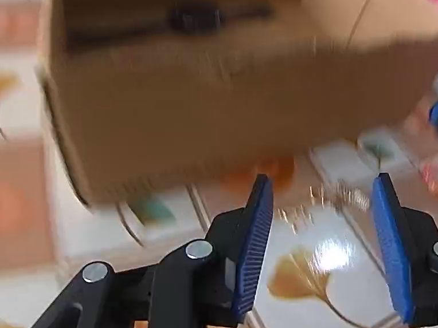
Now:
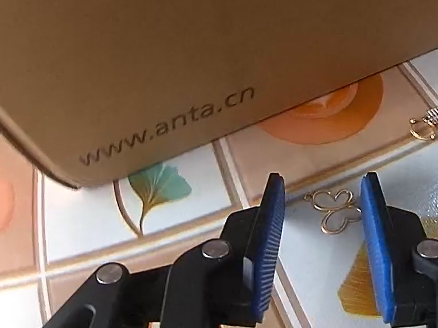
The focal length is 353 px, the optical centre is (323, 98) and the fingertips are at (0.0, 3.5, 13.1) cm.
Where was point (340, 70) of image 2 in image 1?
[271, 152]
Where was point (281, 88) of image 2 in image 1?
[236, 159]
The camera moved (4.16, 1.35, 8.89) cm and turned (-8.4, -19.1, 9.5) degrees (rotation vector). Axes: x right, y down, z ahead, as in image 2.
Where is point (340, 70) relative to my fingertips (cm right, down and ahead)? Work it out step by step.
In image 1: (271, 152)
Lens distortion: small
With the camera's turn undone = (271, 152) rotated by (8.4, 19.1, -9.5) degrees = (395, 98)
Shift in x = 395 - 340 = 55 px
Pixels from centre = 395 - 323 = 72 px
Depth = (focal length · move right - pixels from centre · move ahead) / shift = (353 · 4.16 - 72 · 8.89) / 55 = (1468.48 - 640.08) / 55 = 828.4 / 55 = 15.1 cm
Right of the camera = (x - centre x) · depth / focal length = (340 - 323) · 15.1 / 353 = 0.7 cm
Down from the camera = (y - centre y) · depth / focal length = (70 - 98) · 15.1 / 353 = -1.2 cm
From the fingertips = (right, down, depth) - fingertips = (0.7, -1.2, 15.1) - (0.0, 3.5, 13.1) = (0.7, -4.7, 2.0) cm
Between the fingers? no
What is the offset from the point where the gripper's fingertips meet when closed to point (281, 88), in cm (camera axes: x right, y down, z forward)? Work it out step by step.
In image 1: (236, 159)
Lens distortion: small
With the camera's turn undone = (236, 159) rotated by (8.4, 19.1, -9.5) degrees = (362, 109)
Shift in x = 362 - 281 = 81 px
Pixels from centre = 362 - 323 = 39 px
Depth = (focal length · move right - pixels from centre · move ahead) / shift = (353 · 4.16 - 39 · 8.89) / 81 = (1468.48 - 346.71) / 81 = 1121.77 / 81 = 13.8 cm
Right of the camera = (x - centre x) · depth / focal length = (281 - 323) · 13.8 / 353 = -1.6 cm
Down from the camera = (y - centre y) · depth / focal length = (88 - 98) · 13.8 / 353 = -0.4 cm
From the fingertips = (right, down, depth) - fingertips = (-1.6, -0.4, 13.8) - (0.0, 3.5, 13.1) = (-1.6, -3.9, 0.7) cm
Between the fingers? no
